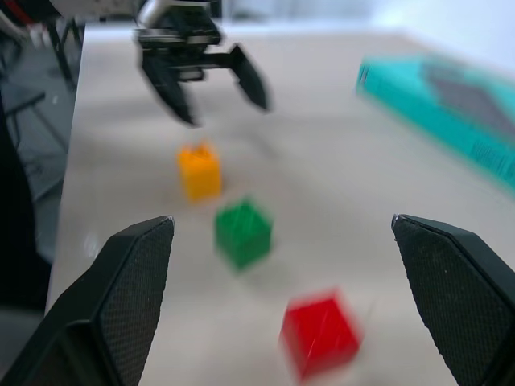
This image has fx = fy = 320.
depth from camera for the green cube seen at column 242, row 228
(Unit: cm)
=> The green cube seen at column 242, row 228 sits about 20.4 cm away.
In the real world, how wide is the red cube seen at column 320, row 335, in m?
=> It's about 0.038 m across.
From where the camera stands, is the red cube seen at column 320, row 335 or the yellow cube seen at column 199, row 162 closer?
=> The red cube is closer to the camera.
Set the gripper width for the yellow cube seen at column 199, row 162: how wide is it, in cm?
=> 3.3 cm or so.
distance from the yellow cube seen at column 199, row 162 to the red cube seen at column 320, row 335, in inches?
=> Around 6.3 in.
